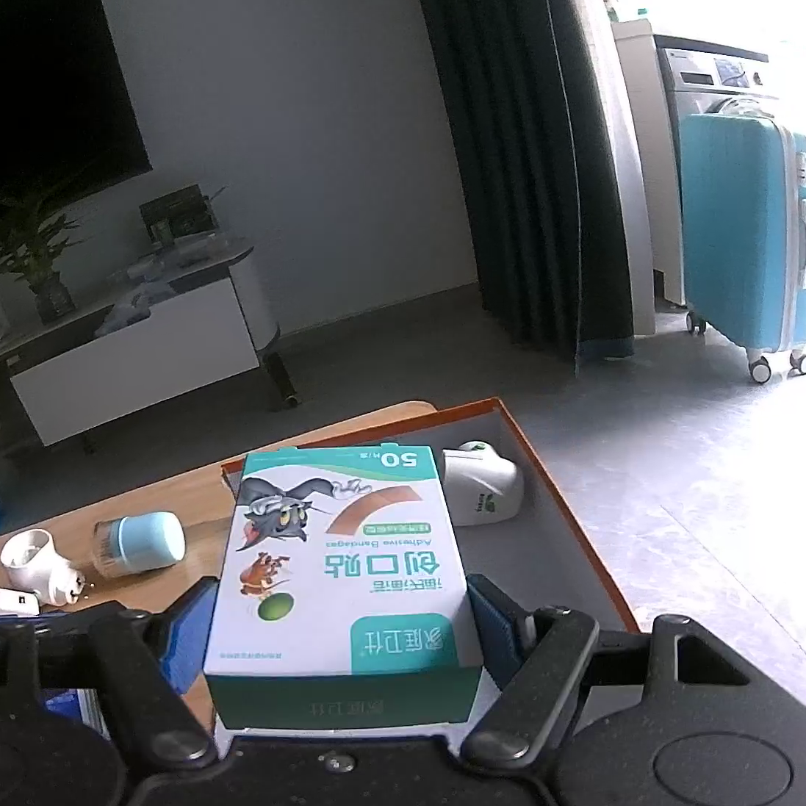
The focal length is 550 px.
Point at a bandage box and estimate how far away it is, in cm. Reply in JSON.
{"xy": [342, 612], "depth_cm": 12.0}
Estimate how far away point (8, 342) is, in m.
1.293
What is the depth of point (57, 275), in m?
1.291
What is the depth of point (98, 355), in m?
1.156
